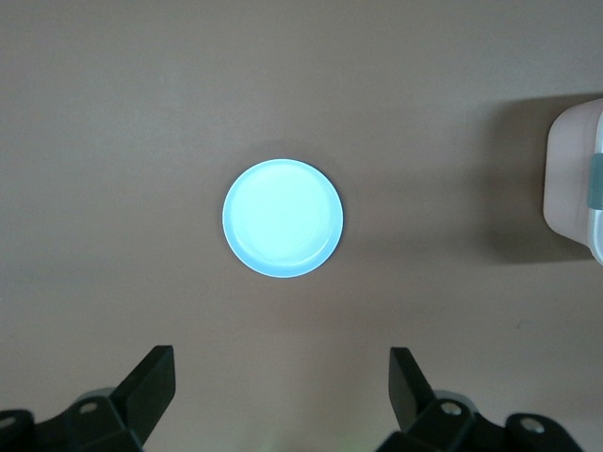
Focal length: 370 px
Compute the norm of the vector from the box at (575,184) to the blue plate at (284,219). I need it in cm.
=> 40.4 centimetres
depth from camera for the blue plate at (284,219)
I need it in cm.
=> 57.9 centimetres
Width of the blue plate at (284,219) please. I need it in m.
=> 0.187 metres
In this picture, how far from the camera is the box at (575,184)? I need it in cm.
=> 47.5 centimetres
